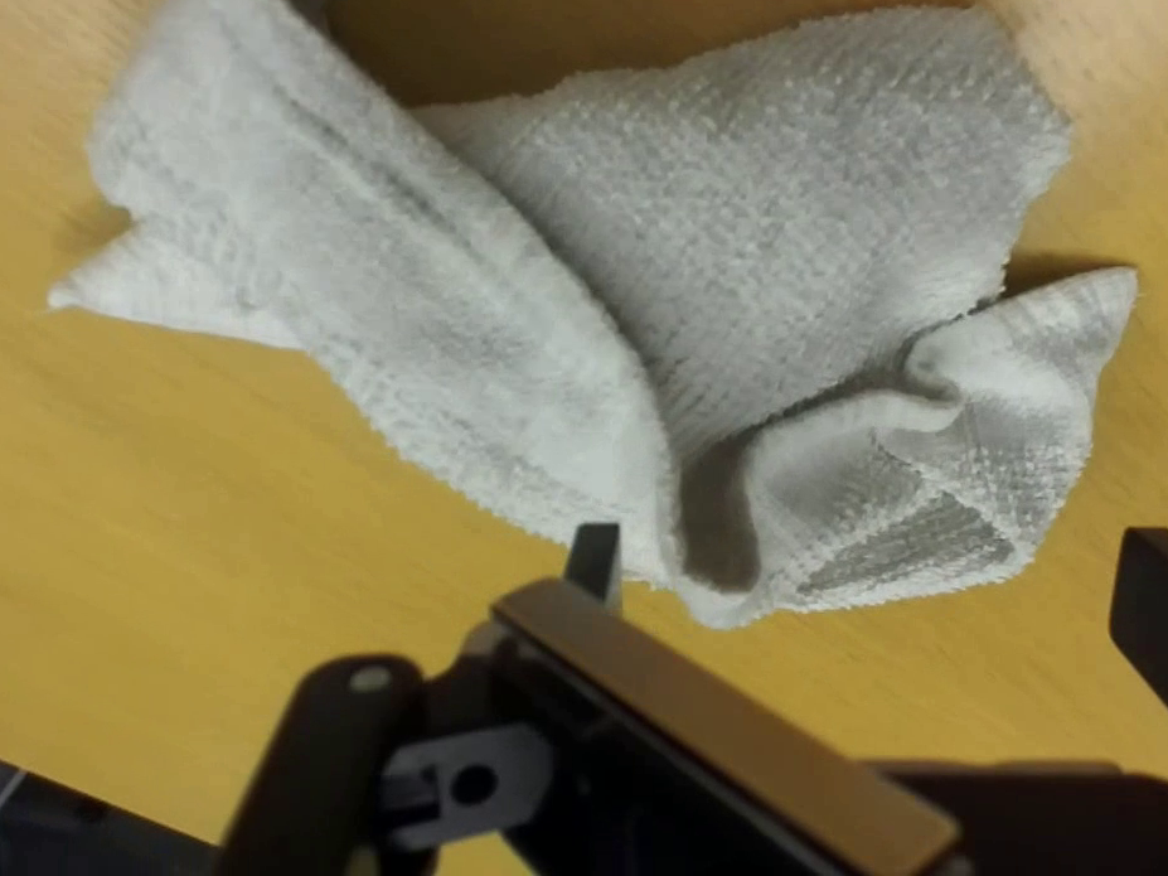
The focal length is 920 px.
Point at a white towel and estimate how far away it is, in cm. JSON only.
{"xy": [628, 279], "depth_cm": 19.6}
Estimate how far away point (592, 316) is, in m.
0.194
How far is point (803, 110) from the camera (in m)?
0.189
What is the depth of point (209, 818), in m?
0.512
